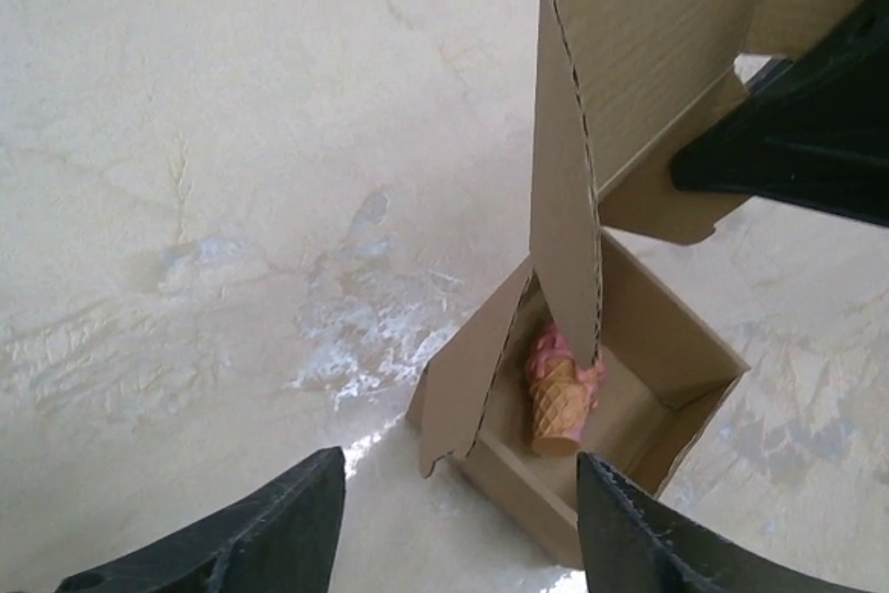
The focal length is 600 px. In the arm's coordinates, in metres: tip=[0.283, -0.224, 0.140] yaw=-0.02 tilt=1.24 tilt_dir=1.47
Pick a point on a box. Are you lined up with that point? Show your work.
Box: pixel (636, 76)
Where the gripper would land if lowered straight down: (400, 527)
Offset right in the picture ≈ 0.028 m
Offset up in the picture ≈ 0.080 m
Picture right, in the arm's axes = (cos(yaw), sin(yaw)) = (cos(-0.02), sin(-0.02)) = (1.000, -0.020)
Picture up, in the arm's axes = (-sin(yaw), cos(yaw)) = (0.020, 1.000)
Move = offset right × picture right + offset up × picture up = 0.028 × (1.000, -0.020) + 0.080 × (0.020, 1.000) = (0.030, 0.079) m
Goal = tip + move = (0.283, -0.224) + (0.030, 0.079) = (0.313, -0.145) m
Distance to move = √(0.030² + 0.079²) = 0.085 m
Lined up (within 0.02 m)? 0.085 ≥ 0.02, so no
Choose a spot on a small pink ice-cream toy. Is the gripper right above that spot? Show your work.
Small pink ice-cream toy: pixel (561, 389)
Where the gripper would land if lowered straight down: (400, 527)
Offset right in the picture ≈ 0.065 m
Offset up in the picture ≈ 0.059 m
Picture right, in the arm's axes = (cos(yaw), sin(yaw)) = (cos(-0.02), sin(-0.02)) = (1.000, -0.020)
Picture up, in the arm's axes = (-sin(yaw), cos(yaw)) = (0.020, 1.000)
Move = offset right × picture right + offset up × picture up = 0.065 × (1.000, -0.020) + 0.059 × (0.020, 1.000) = (0.066, 0.058) m
Goal = tip + move = (0.283, -0.224) + (0.066, 0.058) = (0.349, -0.166) m
Distance to move = √(0.066² + 0.058²) = 0.088 m
Lined up (within 0.02 m)? 0.088 ≥ 0.02, so no
